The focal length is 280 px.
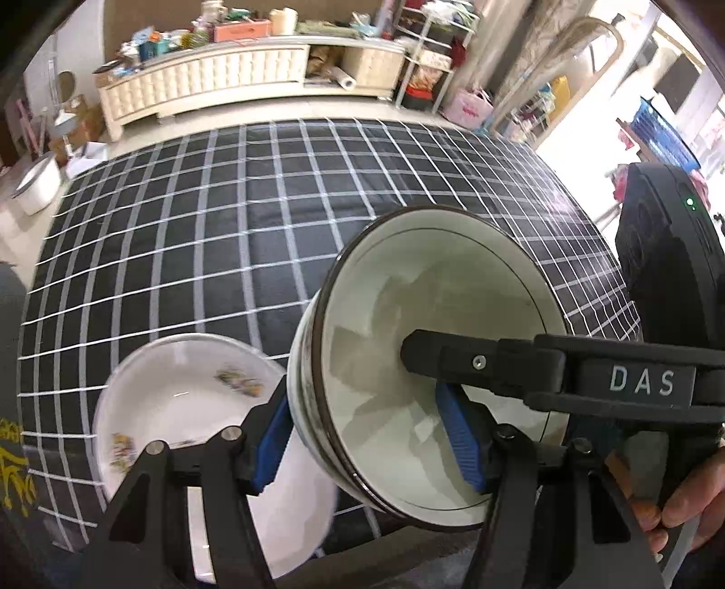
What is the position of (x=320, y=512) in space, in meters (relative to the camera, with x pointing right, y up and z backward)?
(-0.030, -0.135, -0.140)

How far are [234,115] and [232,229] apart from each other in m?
1.27

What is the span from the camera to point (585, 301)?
362 millimetres

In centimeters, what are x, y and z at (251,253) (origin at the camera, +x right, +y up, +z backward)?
(-11.5, 5.0, -25.8)

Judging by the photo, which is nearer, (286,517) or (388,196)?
(286,517)

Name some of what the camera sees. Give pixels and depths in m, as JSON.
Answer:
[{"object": "tabletop", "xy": [272, 227], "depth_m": 0.278}, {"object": "white plate", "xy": [181, 408], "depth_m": 0.160}]

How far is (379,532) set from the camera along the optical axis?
169mm

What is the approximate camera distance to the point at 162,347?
0.15 metres

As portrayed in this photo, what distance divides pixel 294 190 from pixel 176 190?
0.16 m

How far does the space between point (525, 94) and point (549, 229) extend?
184.4 cm

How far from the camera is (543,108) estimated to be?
1.64m

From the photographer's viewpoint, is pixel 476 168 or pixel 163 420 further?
pixel 476 168

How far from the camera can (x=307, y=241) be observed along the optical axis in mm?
279

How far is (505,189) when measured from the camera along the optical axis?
43.9cm

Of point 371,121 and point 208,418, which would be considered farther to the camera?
point 371,121

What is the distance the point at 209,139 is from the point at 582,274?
675 mm

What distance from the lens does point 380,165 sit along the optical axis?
1.216 feet

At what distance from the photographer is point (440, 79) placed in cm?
128.1
